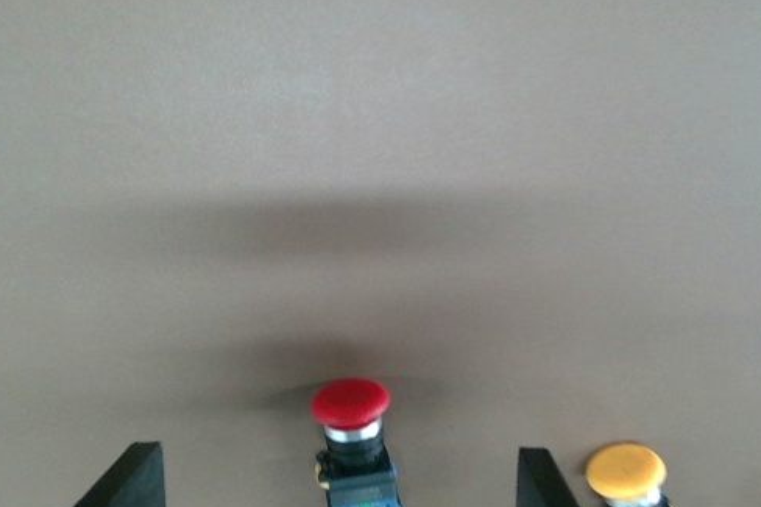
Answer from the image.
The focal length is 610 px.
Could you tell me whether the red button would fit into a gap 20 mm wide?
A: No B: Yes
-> A
